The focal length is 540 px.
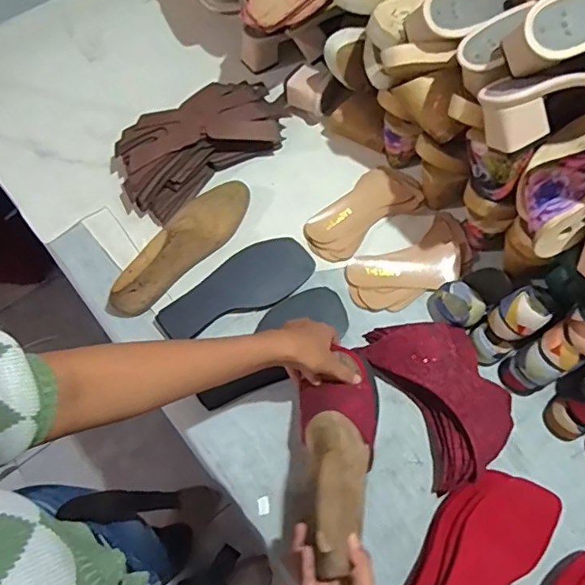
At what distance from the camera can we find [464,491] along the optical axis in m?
0.600

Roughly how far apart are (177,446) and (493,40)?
1.215 meters

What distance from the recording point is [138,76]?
861 millimetres

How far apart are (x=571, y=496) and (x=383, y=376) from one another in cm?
25.7

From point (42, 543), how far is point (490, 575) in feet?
1.493

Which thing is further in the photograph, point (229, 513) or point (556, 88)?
point (229, 513)

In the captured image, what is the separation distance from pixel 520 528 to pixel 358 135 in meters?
0.551

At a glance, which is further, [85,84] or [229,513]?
[229,513]

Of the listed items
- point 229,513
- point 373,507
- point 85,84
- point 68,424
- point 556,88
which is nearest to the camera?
point 68,424

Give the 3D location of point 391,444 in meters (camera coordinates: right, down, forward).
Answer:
(0.120, 0.185, 0.652)

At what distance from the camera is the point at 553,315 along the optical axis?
2.047ft

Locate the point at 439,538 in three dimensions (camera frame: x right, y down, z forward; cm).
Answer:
(15.9, 26.7, 58.1)

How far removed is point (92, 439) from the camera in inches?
53.49

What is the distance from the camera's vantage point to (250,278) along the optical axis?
27.91 inches

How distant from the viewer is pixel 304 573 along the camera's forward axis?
513mm

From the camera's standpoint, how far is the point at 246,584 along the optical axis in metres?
1.225

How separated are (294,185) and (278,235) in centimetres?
8.4

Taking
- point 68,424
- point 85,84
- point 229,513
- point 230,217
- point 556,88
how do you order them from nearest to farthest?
point 68,424
point 556,88
point 230,217
point 85,84
point 229,513

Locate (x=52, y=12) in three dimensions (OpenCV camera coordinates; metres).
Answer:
(-0.404, -0.472, 0.904)

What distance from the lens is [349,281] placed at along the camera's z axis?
732 mm

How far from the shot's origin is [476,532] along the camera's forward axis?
566mm

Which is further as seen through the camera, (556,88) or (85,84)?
(85,84)

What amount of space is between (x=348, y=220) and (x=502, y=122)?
0.269 m
